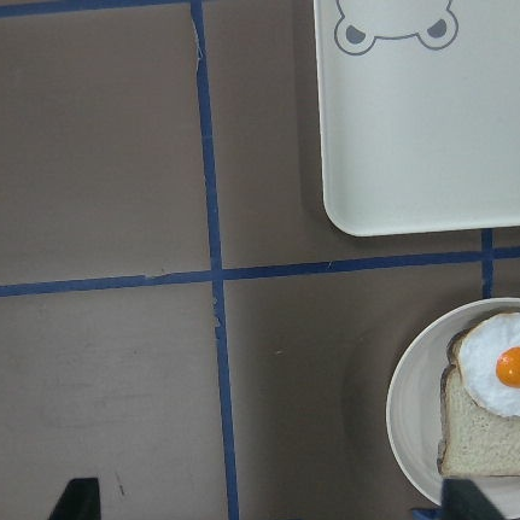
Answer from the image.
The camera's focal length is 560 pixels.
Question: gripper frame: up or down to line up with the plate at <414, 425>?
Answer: down

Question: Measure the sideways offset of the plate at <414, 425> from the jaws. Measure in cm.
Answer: 16.2 centimetres right

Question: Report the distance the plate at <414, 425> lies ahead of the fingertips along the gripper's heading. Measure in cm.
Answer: 34.0 centimetres

